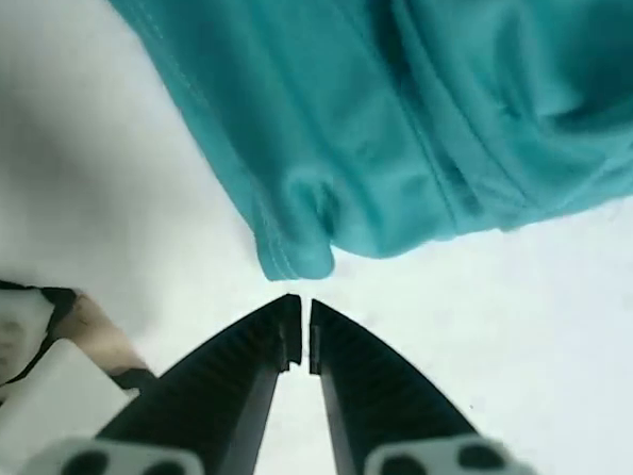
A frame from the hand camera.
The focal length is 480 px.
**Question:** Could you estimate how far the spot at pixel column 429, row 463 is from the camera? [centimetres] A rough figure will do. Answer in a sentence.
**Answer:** The distance from the camera to the spot at pixel column 429, row 463 is 7 cm.

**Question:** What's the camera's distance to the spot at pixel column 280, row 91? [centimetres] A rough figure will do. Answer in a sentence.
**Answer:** Measured from the camera, the spot at pixel column 280, row 91 is 13 cm away.

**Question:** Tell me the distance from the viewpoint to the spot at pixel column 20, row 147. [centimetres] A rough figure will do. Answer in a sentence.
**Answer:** Relative to the camera, the spot at pixel column 20, row 147 sits at a depth of 16 cm.

